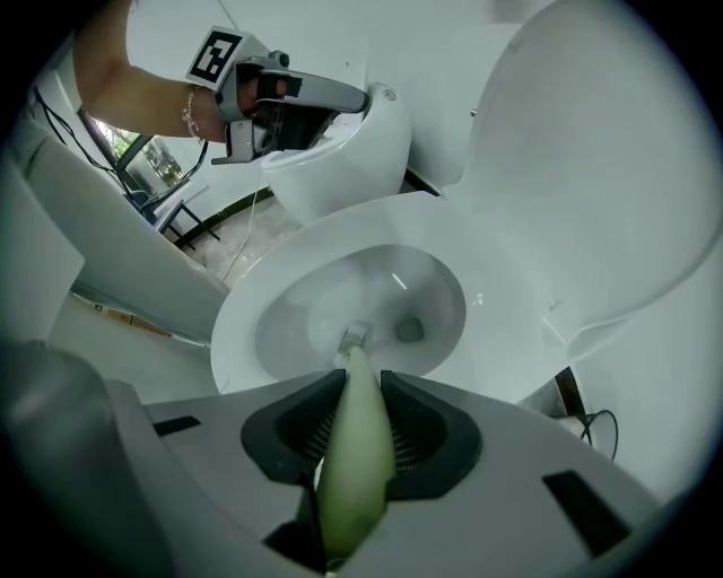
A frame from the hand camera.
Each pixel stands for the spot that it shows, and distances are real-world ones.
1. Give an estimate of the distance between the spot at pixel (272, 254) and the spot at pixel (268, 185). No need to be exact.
The spot at pixel (268, 185) lies at a distance from the spot at pixel (272, 254) of about 51 inches.
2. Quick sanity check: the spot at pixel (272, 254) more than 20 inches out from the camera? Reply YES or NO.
NO
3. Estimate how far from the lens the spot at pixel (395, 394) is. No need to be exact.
Seen from the camera, the spot at pixel (395, 394) lies at a depth of 3 inches.
